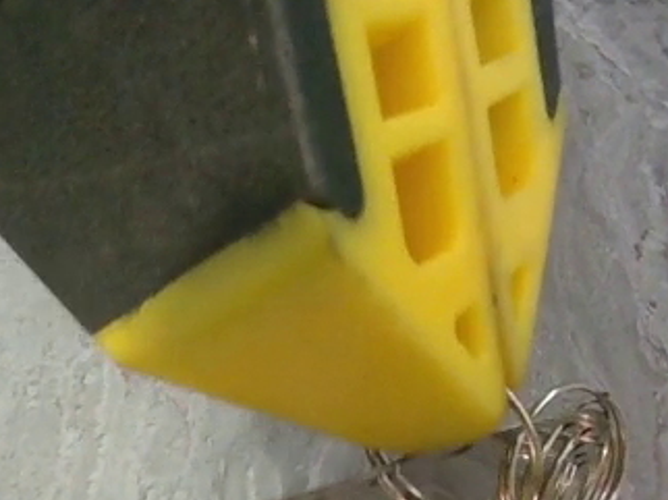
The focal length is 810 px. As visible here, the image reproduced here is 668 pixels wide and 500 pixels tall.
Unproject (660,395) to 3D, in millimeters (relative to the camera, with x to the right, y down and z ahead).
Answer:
(152, 69, 387)

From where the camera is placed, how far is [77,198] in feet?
0.25

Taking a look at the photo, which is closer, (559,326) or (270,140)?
(270,140)

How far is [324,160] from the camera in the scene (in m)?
0.06

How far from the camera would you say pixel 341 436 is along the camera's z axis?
8.9cm

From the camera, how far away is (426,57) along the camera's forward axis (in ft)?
0.25

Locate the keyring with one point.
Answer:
[550,461]

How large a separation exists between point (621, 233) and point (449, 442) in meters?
0.39

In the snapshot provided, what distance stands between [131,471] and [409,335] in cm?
23.2

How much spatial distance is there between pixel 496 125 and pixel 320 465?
0.769 ft

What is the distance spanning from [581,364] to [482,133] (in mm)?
323

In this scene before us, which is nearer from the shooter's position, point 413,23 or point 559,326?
point 413,23

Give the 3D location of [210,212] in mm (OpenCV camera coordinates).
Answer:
(-10, -3, 67)

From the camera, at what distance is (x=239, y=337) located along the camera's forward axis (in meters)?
0.07

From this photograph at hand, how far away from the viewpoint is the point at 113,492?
27.0 centimetres

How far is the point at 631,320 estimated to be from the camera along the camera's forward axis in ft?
1.34

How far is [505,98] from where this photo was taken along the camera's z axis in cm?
8.8

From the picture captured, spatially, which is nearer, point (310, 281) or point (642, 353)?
point (310, 281)
